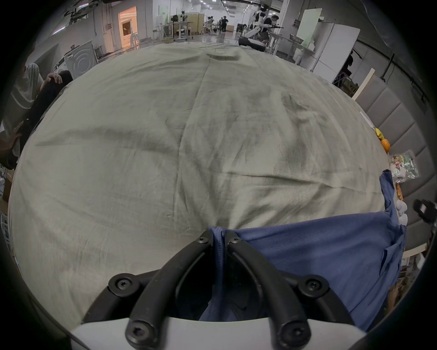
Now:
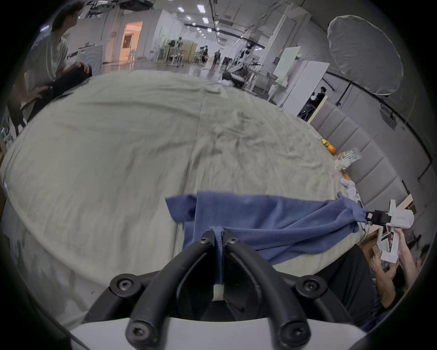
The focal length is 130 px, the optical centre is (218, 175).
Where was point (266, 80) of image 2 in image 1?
[290, 43]
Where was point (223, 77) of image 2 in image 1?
[240, 43]
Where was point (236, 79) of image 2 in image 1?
[256, 44]
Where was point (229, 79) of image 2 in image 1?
[247, 45]
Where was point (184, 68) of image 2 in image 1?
[195, 40]
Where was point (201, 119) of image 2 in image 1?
[183, 148]
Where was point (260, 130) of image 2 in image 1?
[322, 142]
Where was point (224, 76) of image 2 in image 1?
[241, 42]
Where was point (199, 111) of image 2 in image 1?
[183, 114]
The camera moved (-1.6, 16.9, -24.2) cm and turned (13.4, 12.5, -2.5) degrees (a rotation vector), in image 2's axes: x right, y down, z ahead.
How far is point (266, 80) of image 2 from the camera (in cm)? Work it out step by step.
Match in image 1: (290, 43)
Lens distortion: too large to triangulate
Depth ≈ 387.5 cm
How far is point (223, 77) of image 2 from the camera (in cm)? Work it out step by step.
Match in image 1: (240, 43)
Lens distortion: too large to triangulate
Depth ≈ 312.5 cm
